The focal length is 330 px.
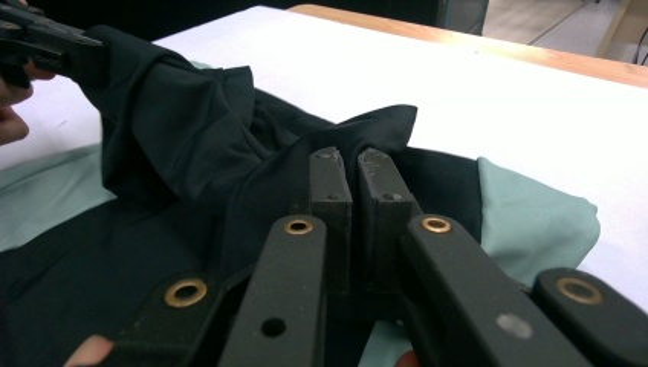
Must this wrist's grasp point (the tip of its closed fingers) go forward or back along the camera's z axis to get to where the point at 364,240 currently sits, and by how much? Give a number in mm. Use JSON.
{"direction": "back", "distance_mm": 22}

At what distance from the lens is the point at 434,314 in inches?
2.61

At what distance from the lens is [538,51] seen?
40.5 cm

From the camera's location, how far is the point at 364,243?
0.297 feet

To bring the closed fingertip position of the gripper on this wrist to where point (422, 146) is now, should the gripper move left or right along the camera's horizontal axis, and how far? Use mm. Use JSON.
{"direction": "right", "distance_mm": 67}

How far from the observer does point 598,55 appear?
1252 millimetres

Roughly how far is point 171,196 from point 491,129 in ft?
0.807

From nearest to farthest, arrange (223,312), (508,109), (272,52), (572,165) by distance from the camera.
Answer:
(223,312) < (572,165) < (508,109) < (272,52)

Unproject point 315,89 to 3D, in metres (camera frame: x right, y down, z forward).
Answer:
(-0.007, -0.097, 0.339)

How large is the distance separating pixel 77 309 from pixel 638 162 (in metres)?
0.353

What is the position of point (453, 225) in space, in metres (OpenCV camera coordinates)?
(0.030, 0.009, 0.076)

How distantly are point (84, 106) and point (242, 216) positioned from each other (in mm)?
340

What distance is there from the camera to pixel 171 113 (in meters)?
0.186

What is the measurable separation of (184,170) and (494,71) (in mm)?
311

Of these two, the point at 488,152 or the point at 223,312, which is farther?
the point at 488,152

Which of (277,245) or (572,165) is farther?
(572,165)

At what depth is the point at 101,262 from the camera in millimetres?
195

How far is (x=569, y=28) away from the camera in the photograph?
216.6 centimetres

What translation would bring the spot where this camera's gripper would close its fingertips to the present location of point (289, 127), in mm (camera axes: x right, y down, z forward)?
(-35, -53, 147)

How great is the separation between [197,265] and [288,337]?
0.160m

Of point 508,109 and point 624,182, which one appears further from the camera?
point 508,109

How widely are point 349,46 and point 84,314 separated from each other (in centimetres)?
37.7

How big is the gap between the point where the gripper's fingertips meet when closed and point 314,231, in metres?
0.041

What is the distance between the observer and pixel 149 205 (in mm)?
224

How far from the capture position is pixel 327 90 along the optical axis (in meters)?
0.335

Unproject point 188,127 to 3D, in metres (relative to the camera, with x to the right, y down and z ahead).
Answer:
(-0.076, -0.032, 0.189)

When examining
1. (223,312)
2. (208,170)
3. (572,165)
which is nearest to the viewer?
(223,312)
